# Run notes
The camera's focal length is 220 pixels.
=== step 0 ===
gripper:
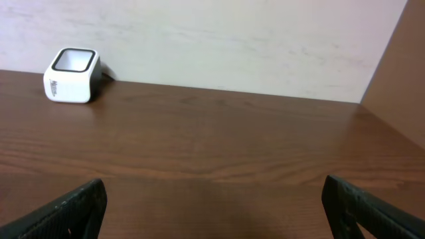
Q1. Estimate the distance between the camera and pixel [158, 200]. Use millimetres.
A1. Approximately 282 mm

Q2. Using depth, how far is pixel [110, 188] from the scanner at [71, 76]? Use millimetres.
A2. Approximately 275 mm

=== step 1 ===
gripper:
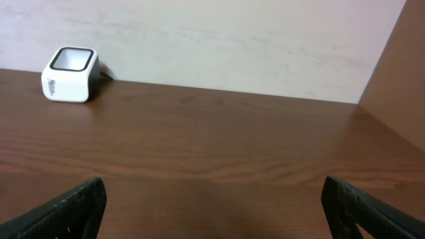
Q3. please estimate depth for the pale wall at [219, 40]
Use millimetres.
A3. Approximately 557 mm

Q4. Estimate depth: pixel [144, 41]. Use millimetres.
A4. Approximately 544 mm

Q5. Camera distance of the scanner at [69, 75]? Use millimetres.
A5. Approximately 435 mm

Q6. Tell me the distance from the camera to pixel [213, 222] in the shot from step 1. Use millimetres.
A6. Approximately 267 mm

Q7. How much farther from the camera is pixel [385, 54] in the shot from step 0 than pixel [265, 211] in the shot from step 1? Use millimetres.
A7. 304 mm

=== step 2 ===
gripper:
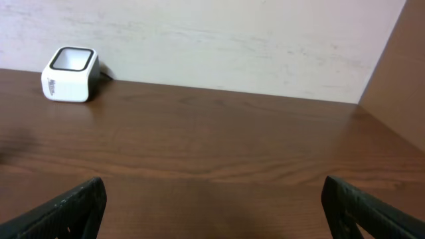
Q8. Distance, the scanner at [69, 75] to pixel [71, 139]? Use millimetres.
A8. Approximately 154 mm

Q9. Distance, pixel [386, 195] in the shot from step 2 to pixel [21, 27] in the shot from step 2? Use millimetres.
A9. Approximately 827 mm

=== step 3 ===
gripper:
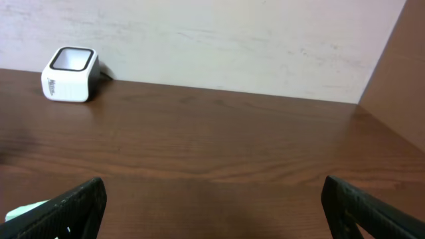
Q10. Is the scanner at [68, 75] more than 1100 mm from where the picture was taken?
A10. No

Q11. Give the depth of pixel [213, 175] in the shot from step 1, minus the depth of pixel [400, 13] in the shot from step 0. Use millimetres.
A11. -221 mm

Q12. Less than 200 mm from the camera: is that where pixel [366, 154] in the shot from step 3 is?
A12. No

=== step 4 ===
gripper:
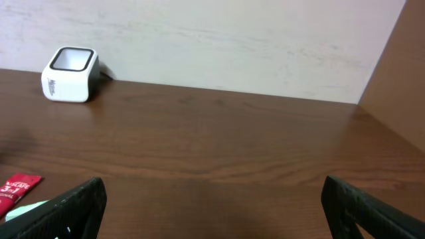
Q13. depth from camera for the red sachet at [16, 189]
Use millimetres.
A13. Approximately 259 mm

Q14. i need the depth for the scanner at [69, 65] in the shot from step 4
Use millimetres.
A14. Approximately 457 mm

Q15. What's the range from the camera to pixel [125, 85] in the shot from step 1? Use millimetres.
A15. Approximately 565 mm

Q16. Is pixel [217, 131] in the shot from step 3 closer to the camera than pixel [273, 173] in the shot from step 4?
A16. No

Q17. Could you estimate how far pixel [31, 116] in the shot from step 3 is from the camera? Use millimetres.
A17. Approximately 398 mm

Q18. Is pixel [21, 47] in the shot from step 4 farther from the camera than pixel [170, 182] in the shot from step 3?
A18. Yes

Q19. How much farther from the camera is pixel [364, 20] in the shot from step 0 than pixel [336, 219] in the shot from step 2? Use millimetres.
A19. 471 mm

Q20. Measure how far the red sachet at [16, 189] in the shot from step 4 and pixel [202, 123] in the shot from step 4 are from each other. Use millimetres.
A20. Approximately 305 mm

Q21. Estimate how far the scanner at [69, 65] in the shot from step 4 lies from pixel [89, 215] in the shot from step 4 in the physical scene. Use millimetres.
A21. Approximately 477 mm

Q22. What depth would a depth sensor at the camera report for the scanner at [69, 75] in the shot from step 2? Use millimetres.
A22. Approximately 435 mm

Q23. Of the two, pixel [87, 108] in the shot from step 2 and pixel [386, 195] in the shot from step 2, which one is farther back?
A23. Pixel [87, 108] in the shot from step 2

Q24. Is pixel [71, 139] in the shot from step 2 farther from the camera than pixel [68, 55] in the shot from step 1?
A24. No

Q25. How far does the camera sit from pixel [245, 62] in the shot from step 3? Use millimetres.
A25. Approximately 590 mm

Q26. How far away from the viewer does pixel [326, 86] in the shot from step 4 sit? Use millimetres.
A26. Approximately 645 mm

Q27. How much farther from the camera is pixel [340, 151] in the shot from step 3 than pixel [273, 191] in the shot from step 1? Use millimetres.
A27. 114 mm

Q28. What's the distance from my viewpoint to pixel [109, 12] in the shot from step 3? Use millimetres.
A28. Approximately 507 mm

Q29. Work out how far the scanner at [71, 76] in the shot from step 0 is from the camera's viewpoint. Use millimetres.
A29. Approximately 437 mm

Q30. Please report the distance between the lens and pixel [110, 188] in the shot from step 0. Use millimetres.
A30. Approximately 290 mm

